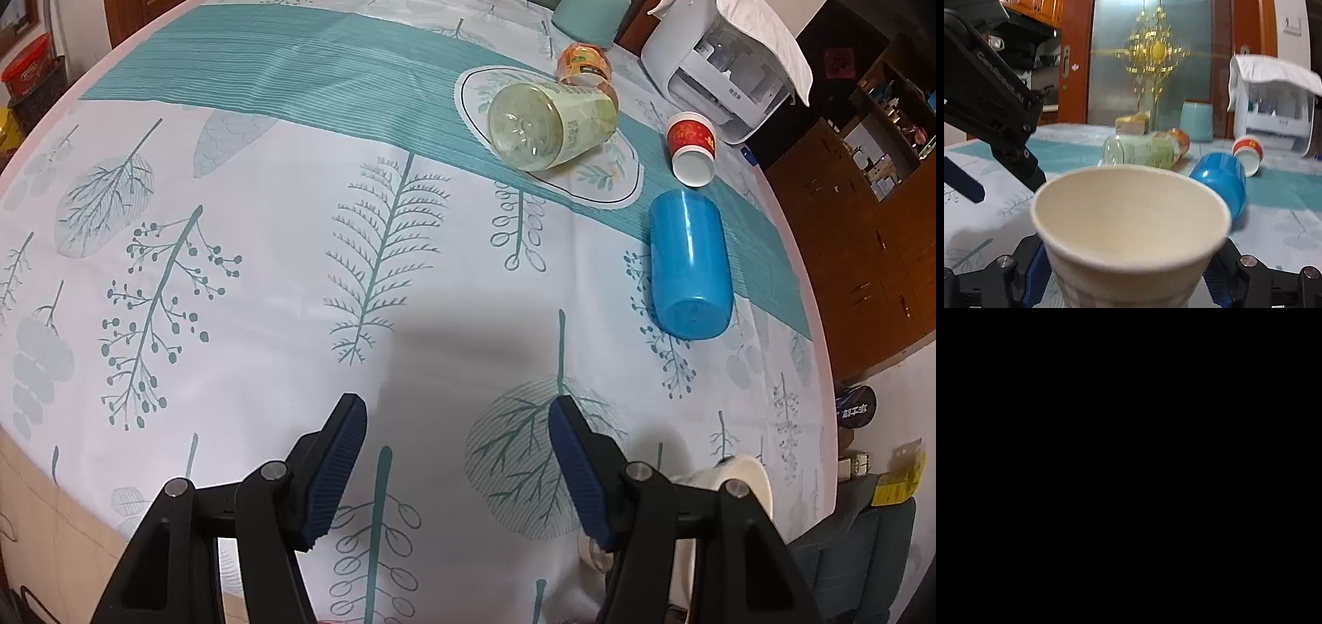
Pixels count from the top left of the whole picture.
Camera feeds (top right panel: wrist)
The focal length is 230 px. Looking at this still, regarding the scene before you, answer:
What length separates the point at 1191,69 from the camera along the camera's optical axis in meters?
1.044

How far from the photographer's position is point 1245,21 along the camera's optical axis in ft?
2.972

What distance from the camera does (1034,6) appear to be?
2.133 m

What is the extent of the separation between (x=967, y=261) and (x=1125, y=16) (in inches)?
50.41

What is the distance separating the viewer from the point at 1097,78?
1176 mm

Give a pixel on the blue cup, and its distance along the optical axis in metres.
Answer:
(1220, 179), 0.264 metres

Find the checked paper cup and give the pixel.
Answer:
[1127, 261]

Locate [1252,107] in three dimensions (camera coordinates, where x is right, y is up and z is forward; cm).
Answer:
(45.6, 17.8, 78.7)

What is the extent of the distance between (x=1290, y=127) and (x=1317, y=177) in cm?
30.0

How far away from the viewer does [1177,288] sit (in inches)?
2.92

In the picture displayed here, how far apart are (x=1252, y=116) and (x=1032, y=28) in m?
2.600

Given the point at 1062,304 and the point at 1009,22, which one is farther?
the point at 1009,22

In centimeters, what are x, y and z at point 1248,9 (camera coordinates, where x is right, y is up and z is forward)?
(57.9, 71.7, 88.3)

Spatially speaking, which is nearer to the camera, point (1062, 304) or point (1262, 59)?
point (1062, 304)

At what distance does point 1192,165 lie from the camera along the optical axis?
54.8 cm

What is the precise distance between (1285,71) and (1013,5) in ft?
8.254

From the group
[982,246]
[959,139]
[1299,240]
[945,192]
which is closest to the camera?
[982,246]

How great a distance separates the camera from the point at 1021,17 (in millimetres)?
2063

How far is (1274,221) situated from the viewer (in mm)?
278

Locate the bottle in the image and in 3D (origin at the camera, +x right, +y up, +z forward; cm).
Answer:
(1139, 150), at (1.2, 0.5, 42.5)
